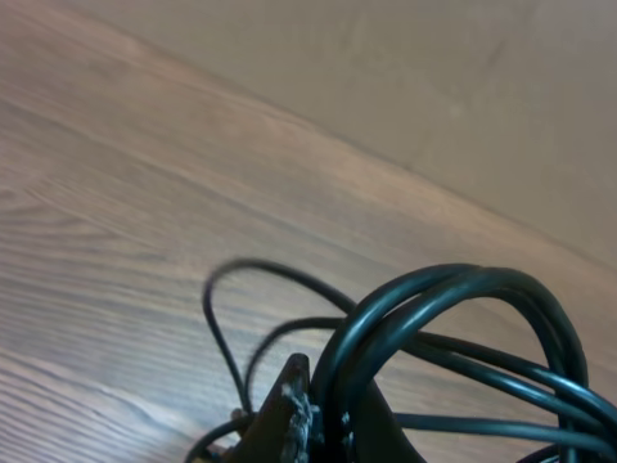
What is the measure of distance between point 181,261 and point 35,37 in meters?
0.32

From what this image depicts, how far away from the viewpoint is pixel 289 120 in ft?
1.78

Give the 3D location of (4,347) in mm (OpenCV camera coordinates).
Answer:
(-229, 88, 329)

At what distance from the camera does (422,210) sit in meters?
0.53

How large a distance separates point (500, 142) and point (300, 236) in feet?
0.88

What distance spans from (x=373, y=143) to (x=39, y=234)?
0.38m

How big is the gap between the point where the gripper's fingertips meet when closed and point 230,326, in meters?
0.31

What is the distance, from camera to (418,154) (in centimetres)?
54.5

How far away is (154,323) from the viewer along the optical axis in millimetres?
369

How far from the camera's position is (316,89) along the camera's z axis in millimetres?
516

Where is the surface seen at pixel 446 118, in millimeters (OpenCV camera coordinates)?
(167, -135, 492)

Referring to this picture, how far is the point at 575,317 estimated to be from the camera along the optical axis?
1.702 ft

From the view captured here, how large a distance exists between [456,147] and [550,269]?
0.22 m

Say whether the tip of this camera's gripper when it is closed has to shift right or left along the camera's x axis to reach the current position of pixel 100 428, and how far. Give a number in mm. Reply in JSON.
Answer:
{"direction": "left", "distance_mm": 159}

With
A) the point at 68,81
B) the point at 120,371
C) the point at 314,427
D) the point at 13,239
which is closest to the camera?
the point at 314,427

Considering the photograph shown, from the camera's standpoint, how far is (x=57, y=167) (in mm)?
416

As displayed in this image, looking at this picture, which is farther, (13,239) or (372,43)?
(372,43)

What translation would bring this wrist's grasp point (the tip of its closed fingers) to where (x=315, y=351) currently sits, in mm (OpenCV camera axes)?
(2, 80, 301)

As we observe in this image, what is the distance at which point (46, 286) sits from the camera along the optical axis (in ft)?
1.18

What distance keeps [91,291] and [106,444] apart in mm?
123

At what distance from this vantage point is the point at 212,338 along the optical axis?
376 millimetres

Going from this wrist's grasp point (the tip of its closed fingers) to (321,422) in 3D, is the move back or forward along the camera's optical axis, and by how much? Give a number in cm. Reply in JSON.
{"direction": "back", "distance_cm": 2.1}

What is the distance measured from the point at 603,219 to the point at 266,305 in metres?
0.46

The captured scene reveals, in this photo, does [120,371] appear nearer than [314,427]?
No

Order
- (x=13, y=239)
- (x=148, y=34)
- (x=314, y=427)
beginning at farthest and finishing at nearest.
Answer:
(x=148, y=34), (x=13, y=239), (x=314, y=427)

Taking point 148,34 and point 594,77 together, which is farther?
point 148,34

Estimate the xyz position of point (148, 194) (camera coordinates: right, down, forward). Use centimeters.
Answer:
(-16.0, -3.7, 43.1)
